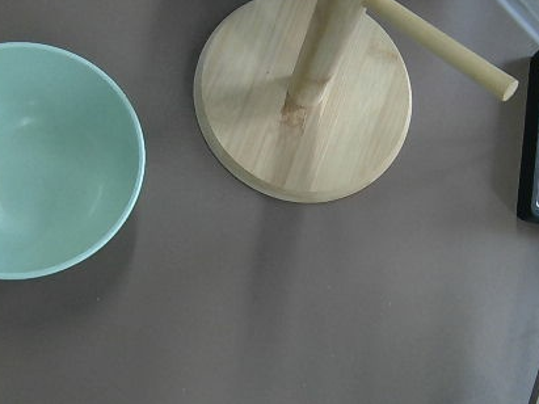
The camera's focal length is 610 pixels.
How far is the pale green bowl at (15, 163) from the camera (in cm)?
34.4
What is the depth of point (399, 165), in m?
0.421
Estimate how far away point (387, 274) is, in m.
0.405
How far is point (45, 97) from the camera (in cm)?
36.2
